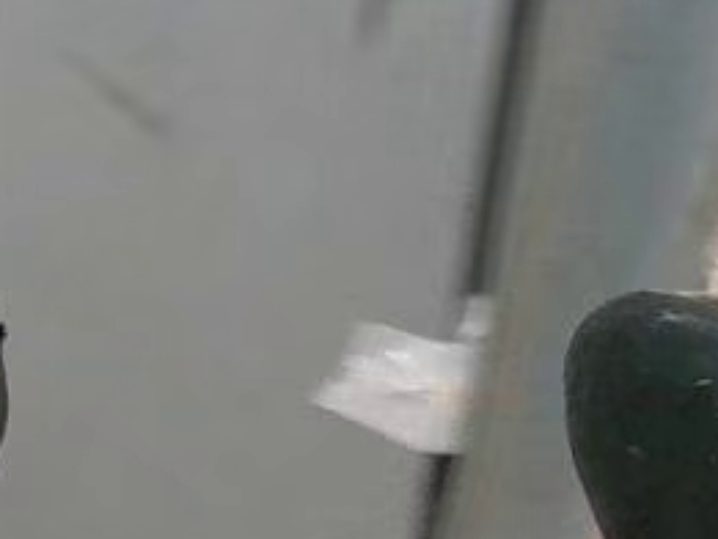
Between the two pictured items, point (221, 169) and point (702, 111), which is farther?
point (221, 169)

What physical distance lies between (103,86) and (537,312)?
130 millimetres

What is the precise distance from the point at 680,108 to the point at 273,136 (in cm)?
9.7

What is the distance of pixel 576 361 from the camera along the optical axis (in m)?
0.107

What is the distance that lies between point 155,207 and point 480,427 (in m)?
0.110

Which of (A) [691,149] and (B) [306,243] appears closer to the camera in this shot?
(A) [691,149]

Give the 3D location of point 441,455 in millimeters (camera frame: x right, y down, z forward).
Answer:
(23, 54, 327)

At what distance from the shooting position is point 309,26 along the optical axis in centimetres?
26.4

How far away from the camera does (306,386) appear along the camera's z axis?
328 mm

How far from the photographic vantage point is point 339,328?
0.312 m

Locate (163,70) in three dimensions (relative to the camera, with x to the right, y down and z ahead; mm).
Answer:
(-51, -52, 289)

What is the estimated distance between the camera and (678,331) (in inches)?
3.58

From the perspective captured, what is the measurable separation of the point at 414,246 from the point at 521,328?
3.5 cm

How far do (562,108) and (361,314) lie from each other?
0.270 ft

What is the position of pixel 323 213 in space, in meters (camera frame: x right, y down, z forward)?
(-0.010, -0.015, 0.292)

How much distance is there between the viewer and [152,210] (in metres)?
0.315

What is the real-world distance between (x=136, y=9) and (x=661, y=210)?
0.137m

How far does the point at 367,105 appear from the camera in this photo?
27.0 centimetres

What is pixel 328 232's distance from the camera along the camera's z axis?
0.295m

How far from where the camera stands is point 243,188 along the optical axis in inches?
11.74
